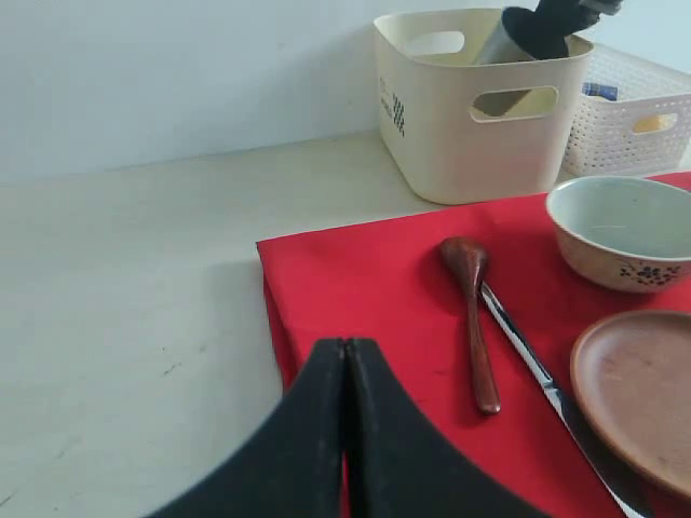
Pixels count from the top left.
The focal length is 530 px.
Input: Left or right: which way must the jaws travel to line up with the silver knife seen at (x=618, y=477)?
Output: That's right.
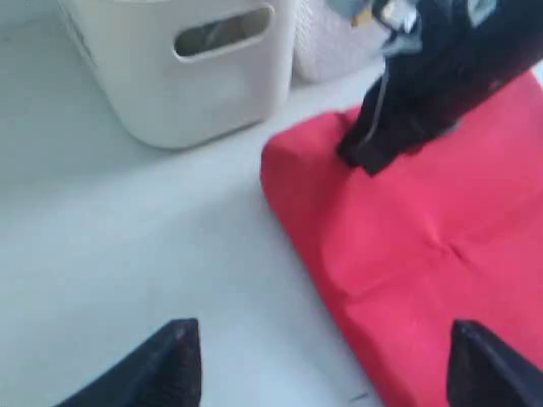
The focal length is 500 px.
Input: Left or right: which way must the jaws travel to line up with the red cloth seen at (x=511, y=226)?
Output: That's right.
